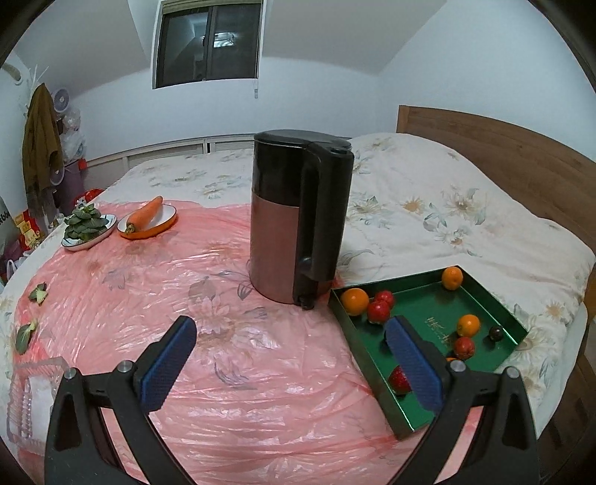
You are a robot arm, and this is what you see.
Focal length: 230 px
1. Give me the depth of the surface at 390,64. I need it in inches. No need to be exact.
56 in
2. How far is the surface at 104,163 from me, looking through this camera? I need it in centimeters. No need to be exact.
151 cm
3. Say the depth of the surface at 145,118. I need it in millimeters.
1448 mm
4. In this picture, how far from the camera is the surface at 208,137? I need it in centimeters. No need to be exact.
171 cm
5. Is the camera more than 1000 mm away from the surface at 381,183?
nope
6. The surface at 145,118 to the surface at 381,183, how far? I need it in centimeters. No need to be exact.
196 cm
